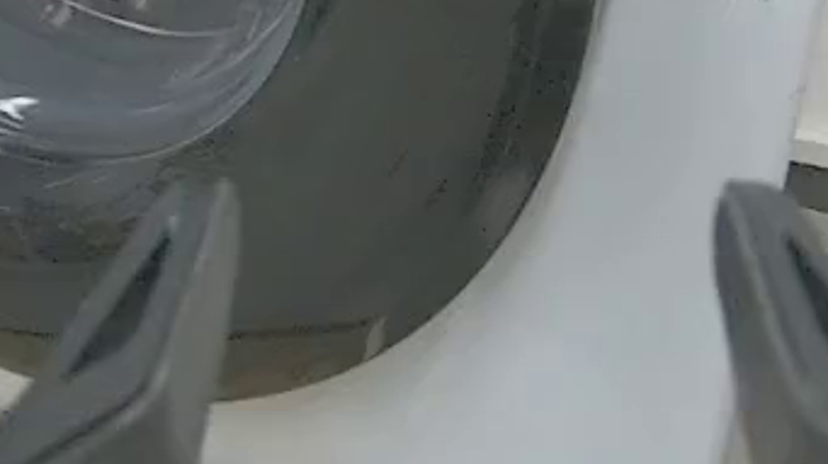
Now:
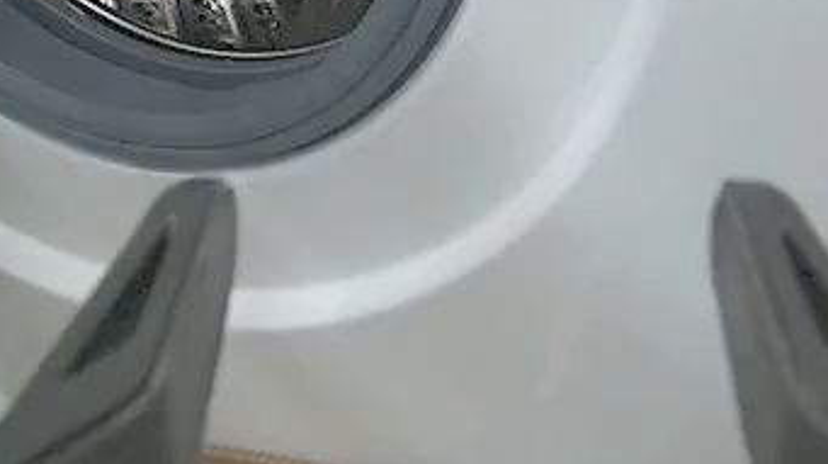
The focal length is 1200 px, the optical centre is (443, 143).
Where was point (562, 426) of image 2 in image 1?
out of view
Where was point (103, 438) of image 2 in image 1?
on the gripper
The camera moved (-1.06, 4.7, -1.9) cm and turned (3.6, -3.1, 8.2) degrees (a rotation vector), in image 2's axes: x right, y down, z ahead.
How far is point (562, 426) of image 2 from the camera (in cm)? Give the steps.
Same point in image 1: out of view, so can't triangulate
Depth ~ 53.8 cm
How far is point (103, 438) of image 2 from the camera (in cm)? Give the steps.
Same point in image 1: it moves with the camera, so can't triangulate
Depth ~ 8.4 cm
